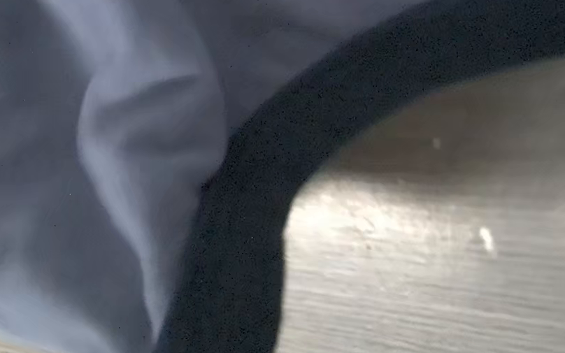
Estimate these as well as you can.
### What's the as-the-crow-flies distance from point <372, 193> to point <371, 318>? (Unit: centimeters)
Estimated: 3.6 cm.

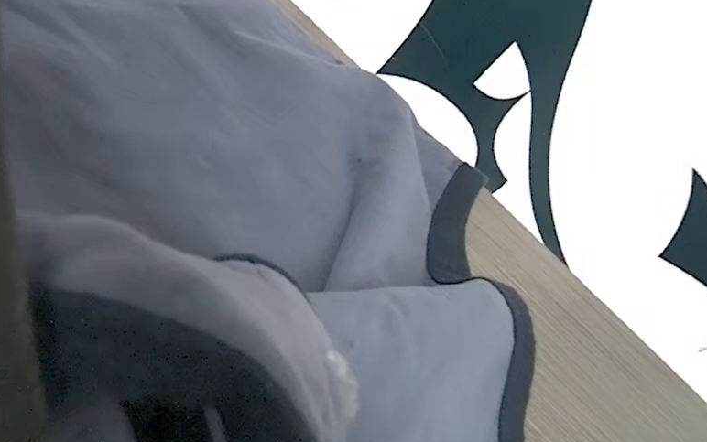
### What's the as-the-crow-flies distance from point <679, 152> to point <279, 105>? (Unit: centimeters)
Estimated: 25.5 cm.

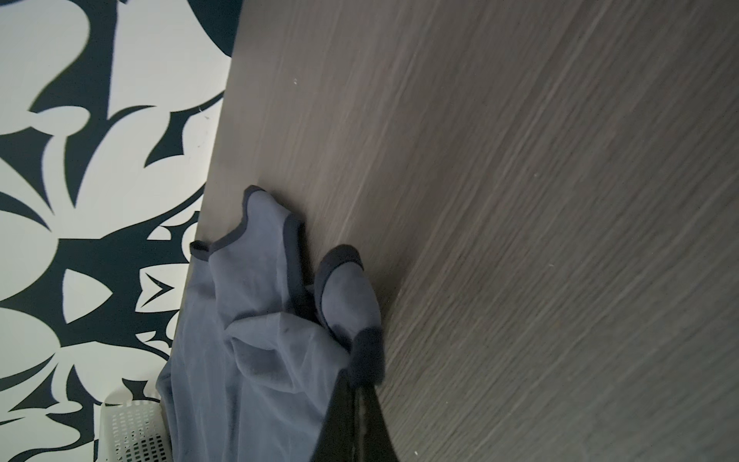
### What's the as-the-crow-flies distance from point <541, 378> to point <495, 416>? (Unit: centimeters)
Estimated: 3.4 cm.

